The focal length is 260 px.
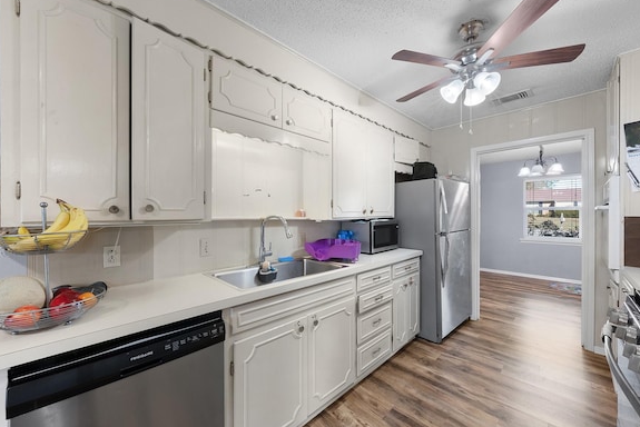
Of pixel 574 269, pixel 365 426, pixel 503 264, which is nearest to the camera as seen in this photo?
pixel 365 426

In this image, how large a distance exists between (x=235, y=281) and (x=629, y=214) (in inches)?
110

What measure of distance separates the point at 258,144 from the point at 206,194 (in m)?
0.65

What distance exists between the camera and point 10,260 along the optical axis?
115cm

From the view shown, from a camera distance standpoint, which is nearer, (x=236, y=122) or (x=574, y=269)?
(x=236, y=122)

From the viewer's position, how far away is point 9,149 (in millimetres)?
985

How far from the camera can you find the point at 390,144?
285 cm

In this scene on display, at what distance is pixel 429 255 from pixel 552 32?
6.13ft

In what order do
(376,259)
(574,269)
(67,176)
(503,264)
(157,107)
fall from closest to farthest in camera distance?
(67,176), (157,107), (376,259), (574,269), (503,264)

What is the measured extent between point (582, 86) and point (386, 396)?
3183mm

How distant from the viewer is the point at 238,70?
1.64 meters

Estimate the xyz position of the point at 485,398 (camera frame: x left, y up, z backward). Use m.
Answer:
(-1.16, -1.30, -1.78)

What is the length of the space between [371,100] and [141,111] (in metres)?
2.02

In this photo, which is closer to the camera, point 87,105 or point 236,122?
point 87,105

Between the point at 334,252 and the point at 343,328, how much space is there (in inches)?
21.9

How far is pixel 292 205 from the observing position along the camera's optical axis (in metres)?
2.13

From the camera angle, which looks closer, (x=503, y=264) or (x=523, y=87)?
(x=523, y=87)

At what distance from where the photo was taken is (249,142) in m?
1.88

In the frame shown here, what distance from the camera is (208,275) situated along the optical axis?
1621mm

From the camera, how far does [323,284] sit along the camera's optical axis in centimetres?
163

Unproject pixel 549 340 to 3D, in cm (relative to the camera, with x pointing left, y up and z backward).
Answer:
(-230, -129, -257)

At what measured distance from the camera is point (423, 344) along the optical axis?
101 inches

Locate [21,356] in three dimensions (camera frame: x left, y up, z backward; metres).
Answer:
(0.86, -0.41, -0.77)
